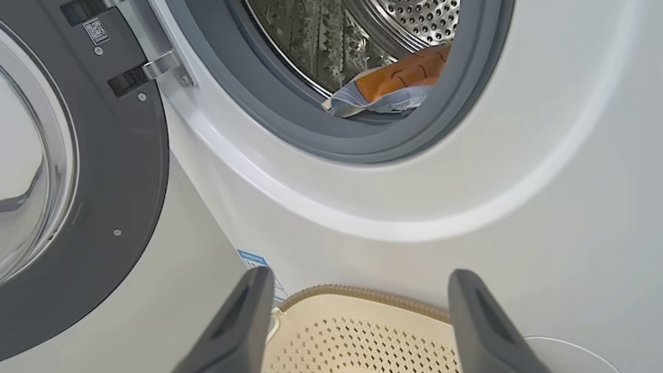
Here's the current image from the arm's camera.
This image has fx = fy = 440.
Q1. The basket near (348, 353) closer than 0.3 m to the lens?
A1. No

Q2. So how much further back is the spot at (126, 56) than the spot at (510, 172), then, in metres? Digits only.
A2. 0.139

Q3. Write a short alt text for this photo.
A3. A gripper points toward an open front-loading washing machine with a piece of fabric inside and a basket below.

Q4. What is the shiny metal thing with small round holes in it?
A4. A washing machine drum

Q5. Is the gap between the camera and the spot at (607, 355) smaller than 0.8 m?
A5. Yes

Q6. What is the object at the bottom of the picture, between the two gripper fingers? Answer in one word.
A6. Basket

